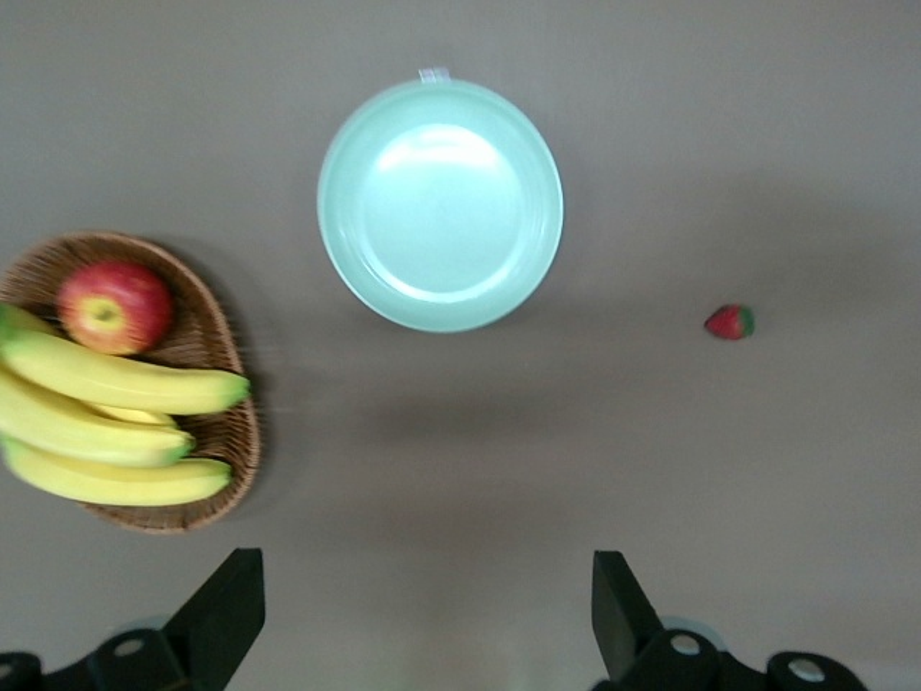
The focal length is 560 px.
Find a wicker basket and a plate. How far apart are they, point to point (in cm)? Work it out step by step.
Wicker basket: pixel (199, 339), depth ≈ 48.7 cm
Plate: pixel (439, 193), depth ≈ 46.1 cm
Offset in the image plane ≈ 24.3 cm
Depth offset = 48.7 - 46.1 = 2.6 cm
Total distance = √(offset in the image plane² + depth offset²) = √(24.3² + 2.6²) = 24.4 cm
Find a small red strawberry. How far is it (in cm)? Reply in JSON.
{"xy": [730, 323], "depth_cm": 48.3}
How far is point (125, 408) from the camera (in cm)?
45.0
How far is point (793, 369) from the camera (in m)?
0.51
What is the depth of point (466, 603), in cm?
57.8
